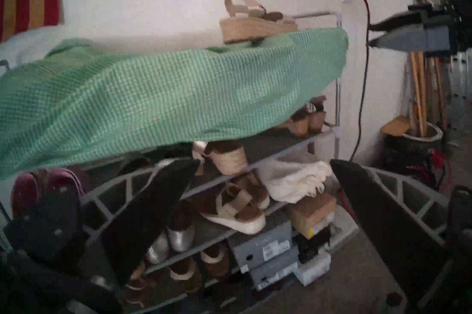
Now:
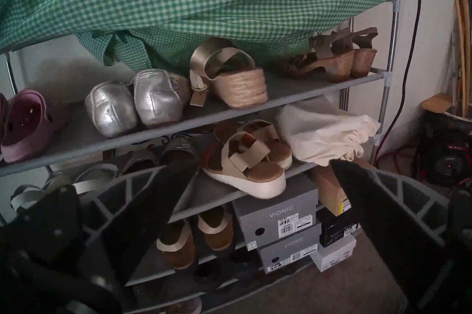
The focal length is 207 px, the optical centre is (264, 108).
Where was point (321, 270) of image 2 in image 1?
[304, 284]
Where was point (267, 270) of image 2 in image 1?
[258, 287]
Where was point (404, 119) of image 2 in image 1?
[367, 145]
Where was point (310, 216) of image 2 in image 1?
[287, 241]
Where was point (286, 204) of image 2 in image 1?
[267, 234]
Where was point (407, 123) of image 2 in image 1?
[371, 147]
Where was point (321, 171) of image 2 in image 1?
[292, 206]
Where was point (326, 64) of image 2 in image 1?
[289, 126]
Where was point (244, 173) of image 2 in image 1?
[234, 216]
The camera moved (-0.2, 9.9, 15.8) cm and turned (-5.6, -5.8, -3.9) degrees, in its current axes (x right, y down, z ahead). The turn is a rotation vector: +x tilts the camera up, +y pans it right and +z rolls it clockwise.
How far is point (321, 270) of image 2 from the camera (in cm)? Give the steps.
Match in image 1: (304, 284)
Lens distortion: too large to triangulate
Depth by eye ≈ 65.6 cm
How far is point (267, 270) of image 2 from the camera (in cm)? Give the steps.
Match in image 1: (258, 287)
Lens distortion: too large to triangulate
Depth by eye ≈ 52.9 cm
